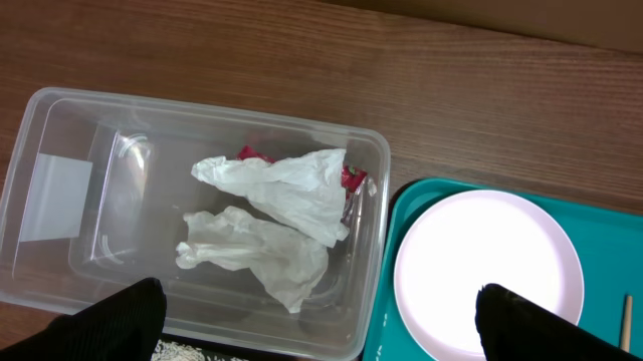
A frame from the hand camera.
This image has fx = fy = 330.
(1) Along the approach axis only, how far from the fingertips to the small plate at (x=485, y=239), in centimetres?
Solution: 21.2 centimetres
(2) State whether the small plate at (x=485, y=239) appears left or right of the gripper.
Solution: right
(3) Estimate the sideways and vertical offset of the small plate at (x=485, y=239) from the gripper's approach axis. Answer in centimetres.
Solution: right 17.3 centimetres / down 13.4 centimetres
